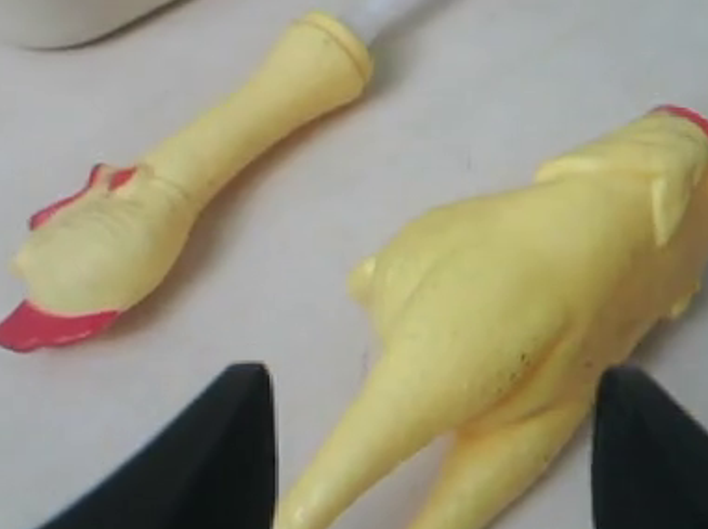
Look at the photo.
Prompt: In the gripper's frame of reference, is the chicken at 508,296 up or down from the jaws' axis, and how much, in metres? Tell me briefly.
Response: Shift 0.038 metres down.

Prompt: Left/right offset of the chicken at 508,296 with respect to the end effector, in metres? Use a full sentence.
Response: The horizontal offset in the image from the tool tip to the chicken at 508,296 is 0.019 metres to the right.

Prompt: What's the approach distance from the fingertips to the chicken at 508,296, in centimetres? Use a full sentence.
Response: In the pointing direction, the distance still to close between the jaws and the chicken at 508,296 is 11.1 centimetres.

